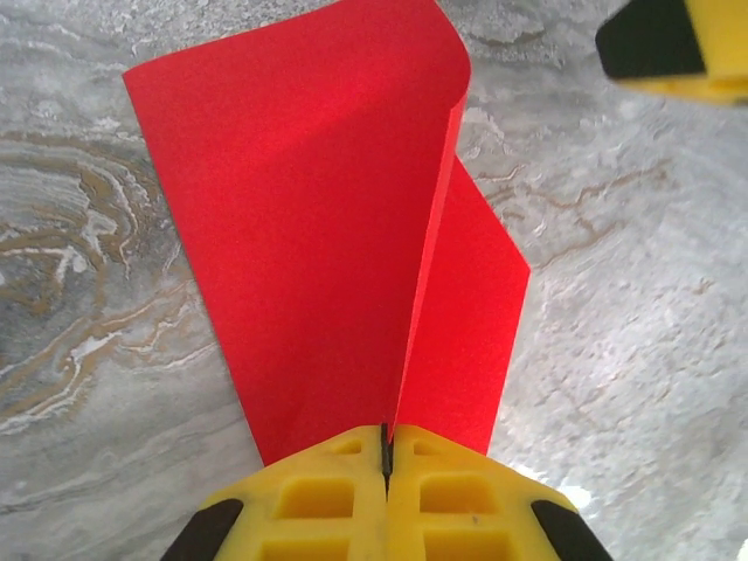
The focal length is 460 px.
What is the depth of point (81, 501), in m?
0.102
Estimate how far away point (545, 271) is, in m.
0.157
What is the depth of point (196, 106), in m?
0.138
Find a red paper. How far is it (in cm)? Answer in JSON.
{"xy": [359, 274], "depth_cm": 13.5}
